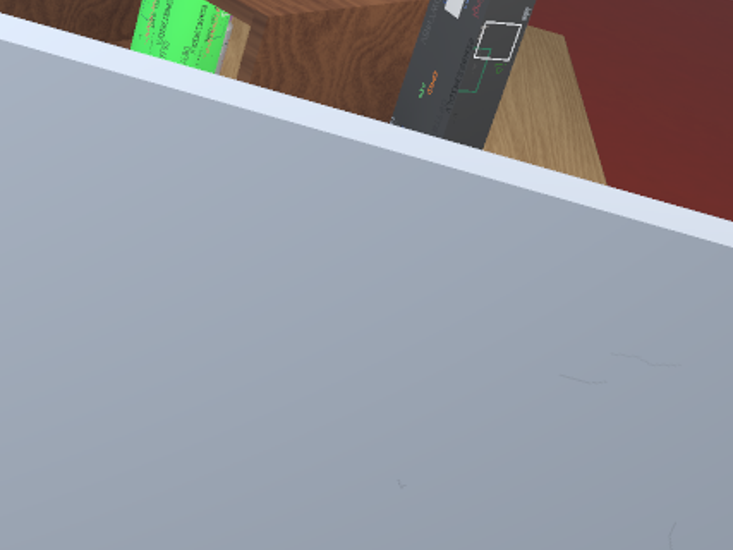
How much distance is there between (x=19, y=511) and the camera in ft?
1.649

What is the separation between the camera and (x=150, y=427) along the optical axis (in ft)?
1.600

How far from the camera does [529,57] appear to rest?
2215mm

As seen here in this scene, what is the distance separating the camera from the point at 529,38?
2296 mm

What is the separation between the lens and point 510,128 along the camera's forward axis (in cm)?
193.7

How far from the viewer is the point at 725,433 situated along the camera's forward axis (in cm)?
48.4

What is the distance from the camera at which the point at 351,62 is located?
3.847ft
